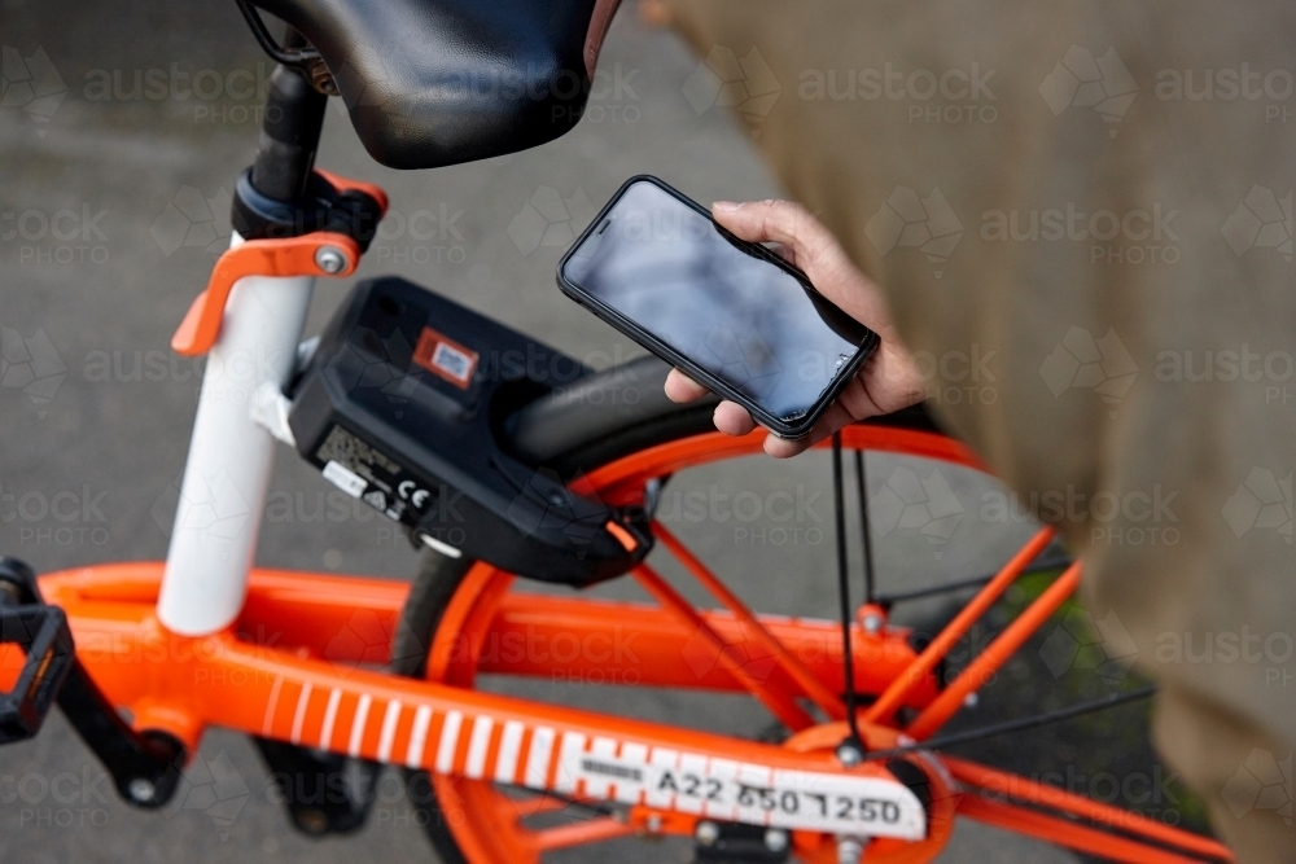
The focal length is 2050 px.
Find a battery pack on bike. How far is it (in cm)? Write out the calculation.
Position in the image: (445, 435)
Endpoints: (328, 324), (616, 575)
Apparent span = √((616 − 328)² + (575 − 324)²) = 382 px
Actual span ≈ 20.0 cm
Distance = focal length × actual span / apparent span = 2050 × 20.0 / 382 = 107.3 cm
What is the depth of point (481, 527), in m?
1.063
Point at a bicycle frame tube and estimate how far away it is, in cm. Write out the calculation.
Position in the image: (231, 456)
Endpoints: (188, 635), (270, 277)
Apparent span = √((270 − 188)² + (635 − 277)²) = 367 px
Actual span ≈ 19.7 cm
Distance = focal length × actual span / apparent span = 2050 × 19.7 / 367 = 110.0 cm
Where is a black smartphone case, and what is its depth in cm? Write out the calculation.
Position in the image: (679, 358)
Endpoints: (581, 233), (830, 404)
Apparent span = √((830 − 581)² + (404 − 233)²) = 302 px
Actual span ≈ 14.2 cm
Distance = focal length × actual span / apparent span = 2050 × 14.2 / 302 = 96.4 cm
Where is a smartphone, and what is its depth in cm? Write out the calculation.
Position in the image: (716, 306)
Endpoints: (591, 226), (843, 386)
Apparent span = √((843 − 591)² + (386 − 226)²) = 299 px
Actual span ≈ 14.2 cm
Distance = focal length × actual span / apparent span = 2050 × 14.2 / 299 = 97.4 cm
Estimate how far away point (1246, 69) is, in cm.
65.1
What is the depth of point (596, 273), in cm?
99.2
